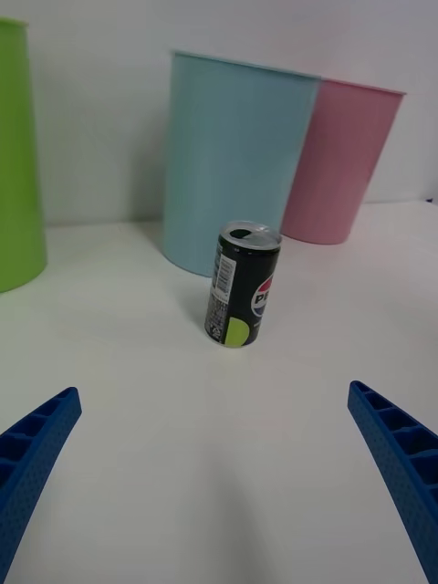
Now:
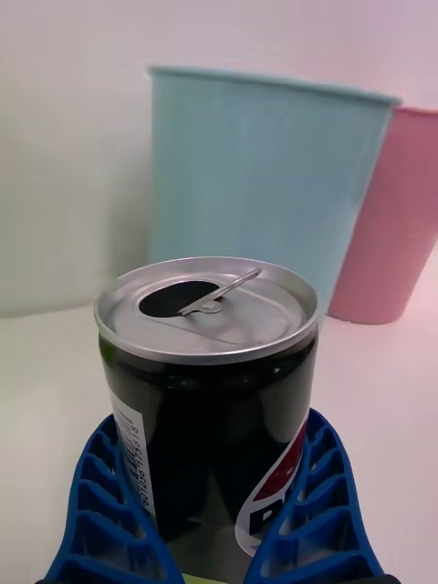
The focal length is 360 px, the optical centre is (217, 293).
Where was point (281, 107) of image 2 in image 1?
[252, 81]
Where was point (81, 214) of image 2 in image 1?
[117, 152]
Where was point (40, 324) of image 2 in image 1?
[86, 231]
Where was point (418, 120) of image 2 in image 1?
[352, 92]
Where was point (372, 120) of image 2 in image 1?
[304, 91]
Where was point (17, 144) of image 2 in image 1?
[78, 98]
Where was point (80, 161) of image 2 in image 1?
[118, 112]
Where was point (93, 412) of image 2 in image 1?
[132, 276]
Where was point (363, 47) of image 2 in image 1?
[325, 34]
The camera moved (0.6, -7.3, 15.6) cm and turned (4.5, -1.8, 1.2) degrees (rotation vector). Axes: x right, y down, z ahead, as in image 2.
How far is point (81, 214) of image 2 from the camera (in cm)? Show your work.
Same point in image 1: (117, 152)
Lens distortion: small
Corrected for the turn = (117, 152) rotated by (-4.5, 1.8, -1.2) degrees = (129, 187)
Disparity in x = 129 - 81 = 48 px
Pixels from centre = 129 - 217 = -88 px
Depth = (focal length × move right - pixels from centre × move ahead) / disparity = (360 × 0.6 - (-88) × 15.6) / 48 = (216 - (-1372.8)) / 48 = 1588.8 / 48 = 33.1 cm
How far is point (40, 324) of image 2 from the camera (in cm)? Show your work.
Same point in image 1: (86, 231)
Lens distortion: small
Corrected for the turn = (86, 231) rotated by (-4.5, 1.8, -1.2) degrees = (99, 263)
Disparity in y = 263 - 324 = -61 px
Pixels from centre = 263 - 293 = -30 px
Depth = (focal length × move down - pixels from centre × move ahead) / disparity = (360 × (-7.3) - (-30) × 15.6) / (-61) = (-2628 - (-468)) / (-61) = -2160 / (-61) = 35.4 cm
